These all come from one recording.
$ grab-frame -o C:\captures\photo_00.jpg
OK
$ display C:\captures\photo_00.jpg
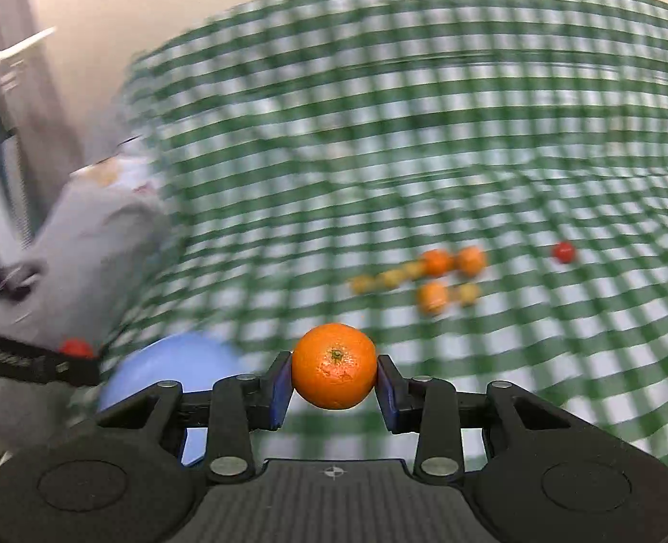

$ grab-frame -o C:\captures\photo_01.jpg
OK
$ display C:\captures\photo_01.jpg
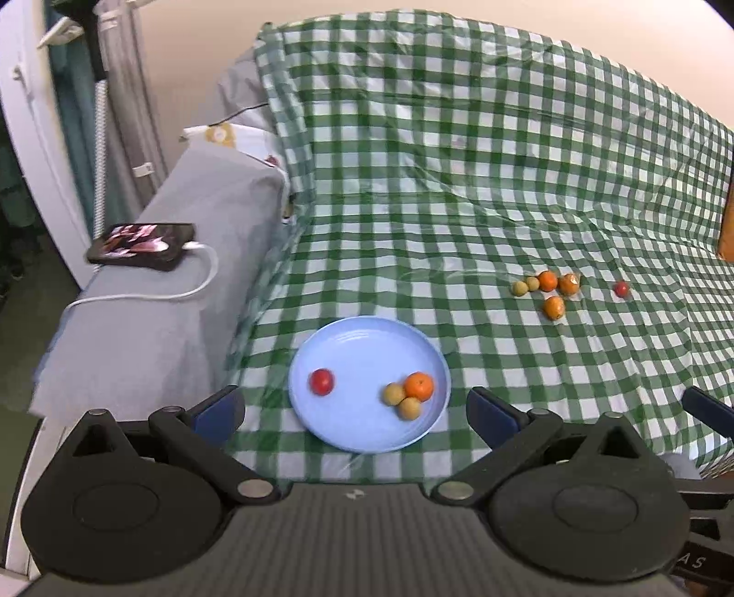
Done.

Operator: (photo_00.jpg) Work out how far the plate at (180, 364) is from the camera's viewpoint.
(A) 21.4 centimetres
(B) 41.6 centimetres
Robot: B
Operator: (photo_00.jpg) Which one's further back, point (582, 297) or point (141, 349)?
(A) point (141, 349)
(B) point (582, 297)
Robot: A
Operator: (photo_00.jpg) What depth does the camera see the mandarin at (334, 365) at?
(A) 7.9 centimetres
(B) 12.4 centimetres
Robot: B
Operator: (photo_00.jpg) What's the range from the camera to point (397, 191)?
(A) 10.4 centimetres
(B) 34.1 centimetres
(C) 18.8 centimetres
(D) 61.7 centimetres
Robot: D
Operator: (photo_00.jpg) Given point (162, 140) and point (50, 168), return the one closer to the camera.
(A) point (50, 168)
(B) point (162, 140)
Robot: B
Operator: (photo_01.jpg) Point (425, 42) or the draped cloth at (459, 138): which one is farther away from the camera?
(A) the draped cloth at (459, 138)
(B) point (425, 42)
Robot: A
